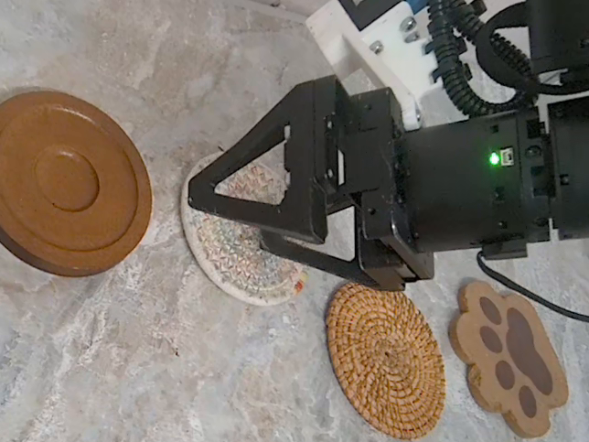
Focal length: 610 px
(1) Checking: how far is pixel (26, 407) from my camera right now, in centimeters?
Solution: In camera coordinates, pixel (26, 407) has a depth of 27.7 cm.
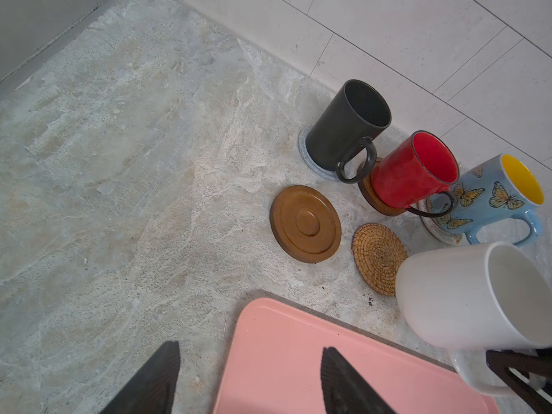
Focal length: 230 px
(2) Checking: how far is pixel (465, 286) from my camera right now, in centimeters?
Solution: In camera coordinates, pixel (465, 286) has a depth of 22.1 cm.
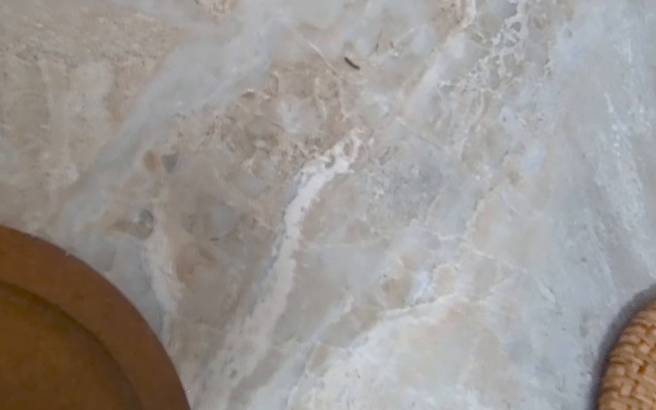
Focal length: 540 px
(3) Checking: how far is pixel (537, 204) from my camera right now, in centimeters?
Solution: In camera coordinates, pixel (537, 204) has a depth of 19.8 cm.
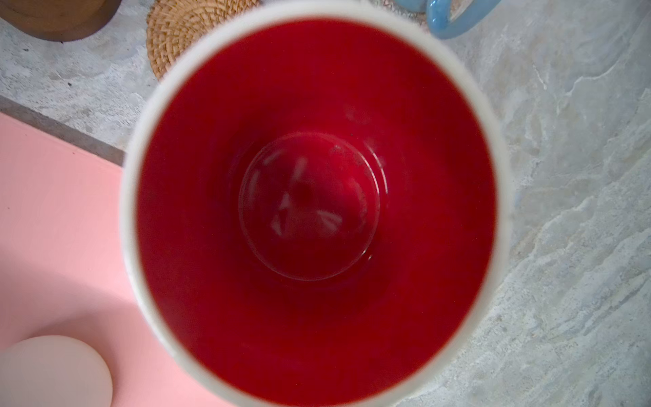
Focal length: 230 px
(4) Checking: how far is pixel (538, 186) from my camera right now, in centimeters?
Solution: In camera coordinates, pixel (538, 186) has a depth of 23.6 cm.
